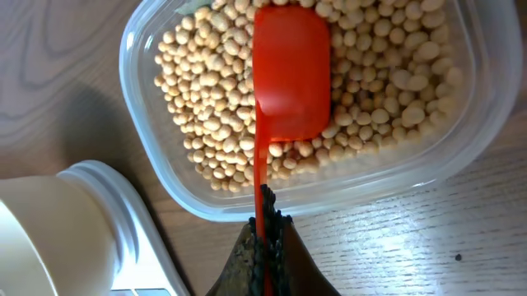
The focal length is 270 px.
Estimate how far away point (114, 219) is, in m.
0.261
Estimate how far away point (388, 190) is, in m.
0.103
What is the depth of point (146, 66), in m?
0.147
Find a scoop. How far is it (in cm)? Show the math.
Pixel: (291, 75)
Edges: (256, 123), (326, 123)
Size in pixels = 326 - 256 = 70 px
True size ~ 2.9 cm
Depth = focal length * true size / size in pixels = 270 * 2.9 / 70 = 11.2 cm
